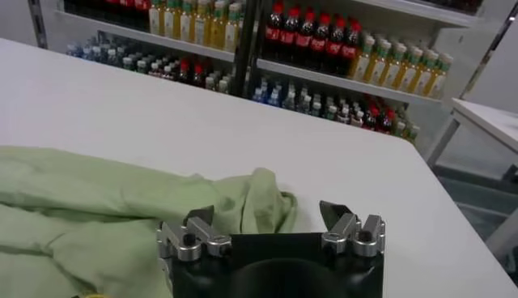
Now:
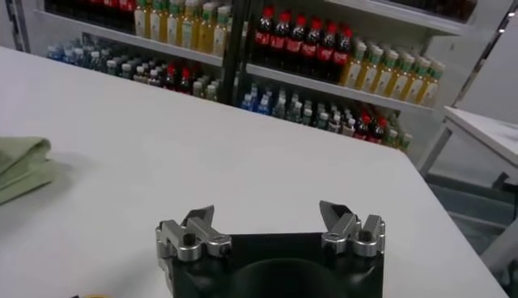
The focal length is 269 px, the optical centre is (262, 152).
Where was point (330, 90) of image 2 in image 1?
[339, 83]
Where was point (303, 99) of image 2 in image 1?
[312, 92]
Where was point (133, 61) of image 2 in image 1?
[148, 57]
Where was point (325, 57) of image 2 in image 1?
[334, 52]
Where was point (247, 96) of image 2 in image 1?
[257, 91]
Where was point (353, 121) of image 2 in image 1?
[361, 114]
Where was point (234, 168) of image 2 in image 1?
[254, 155]
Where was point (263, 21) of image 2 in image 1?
[273, 17]
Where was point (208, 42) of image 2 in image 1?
[220, 38]
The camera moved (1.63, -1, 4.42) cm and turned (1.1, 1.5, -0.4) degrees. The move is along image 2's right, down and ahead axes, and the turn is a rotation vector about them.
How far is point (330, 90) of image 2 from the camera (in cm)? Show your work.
Same point in image 1: (339, 83)
Lens distortion: small
Without the rotation = (339, 83) rotated by (-1.1, -1.5, 0.4) degrees = (332, 89)
Shift in x = 332 - 330 = 2 px, too small to triangulate
Depth: about 122.4 cm
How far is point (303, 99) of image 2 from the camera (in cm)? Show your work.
Same point in image 1: (312, 92)
Lens distortion: small
Without the rotation = (312, 92) rotated by (-1.1, -1.5, 0.4) degrees = (305, 98)
Shift in x = 305 - 303 = 2 px, too small to triangulate
Depth: about 145.2 cm
